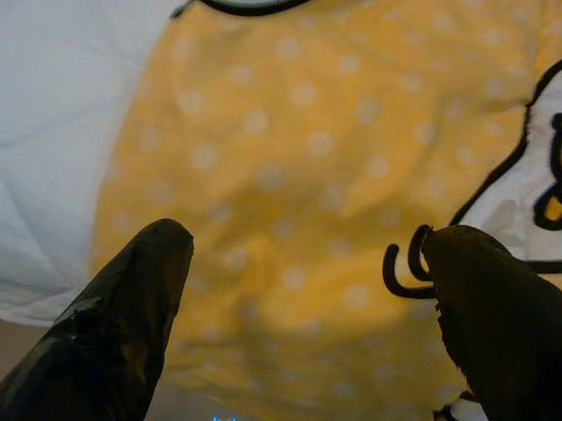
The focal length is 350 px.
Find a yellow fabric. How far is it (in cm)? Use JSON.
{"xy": [299, 174], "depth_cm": 16.5}
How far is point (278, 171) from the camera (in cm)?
16.5
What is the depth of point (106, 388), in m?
0.057
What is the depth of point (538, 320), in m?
0.062
